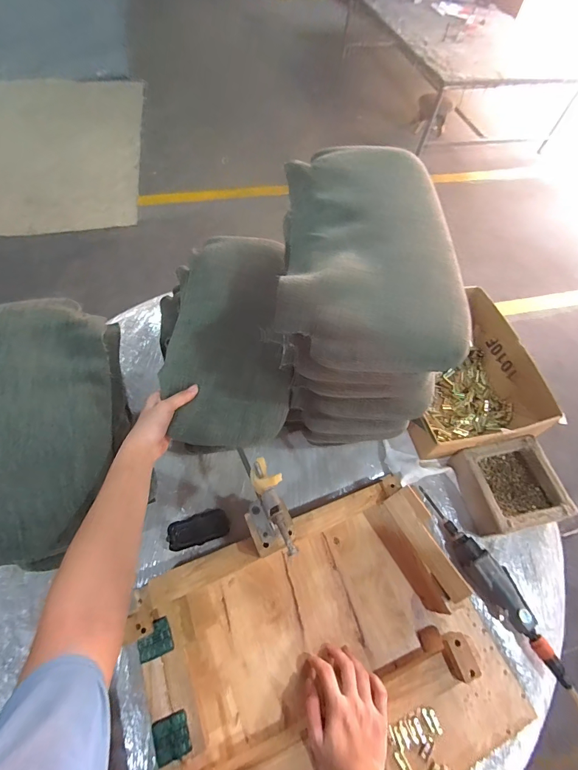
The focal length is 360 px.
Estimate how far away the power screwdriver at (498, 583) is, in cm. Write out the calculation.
Edge pixels: (418, 486), (577, 696)
True size across the view: about 48.6 cm
Apparent size = sqrt((577 - 418)^2 + (696 - 486)^2) = 263 px
Depth = focal length * true size / apparent size = 360 * 48.6 / 263 = 66.5 cm
